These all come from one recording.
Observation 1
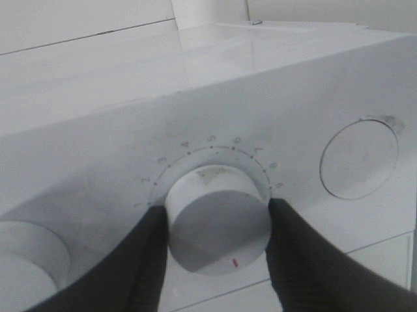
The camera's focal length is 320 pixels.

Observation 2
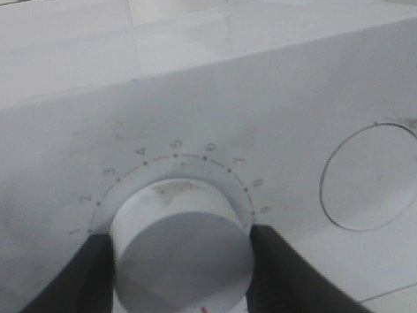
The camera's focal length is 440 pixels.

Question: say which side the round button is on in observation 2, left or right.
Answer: right

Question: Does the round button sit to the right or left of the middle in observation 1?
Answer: right

